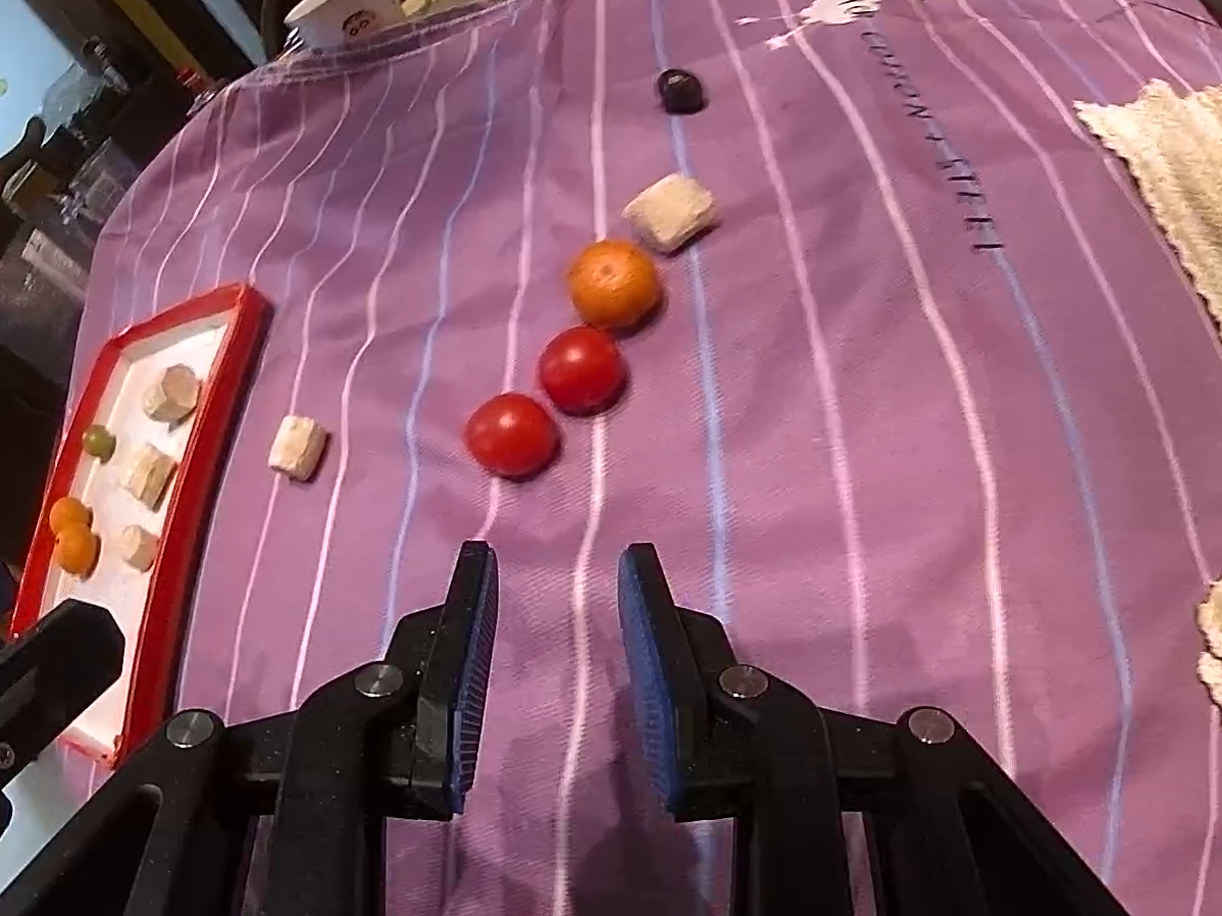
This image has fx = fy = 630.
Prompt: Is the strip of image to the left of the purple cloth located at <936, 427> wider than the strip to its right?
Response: yes

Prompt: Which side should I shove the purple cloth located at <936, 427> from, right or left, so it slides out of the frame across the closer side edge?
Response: left

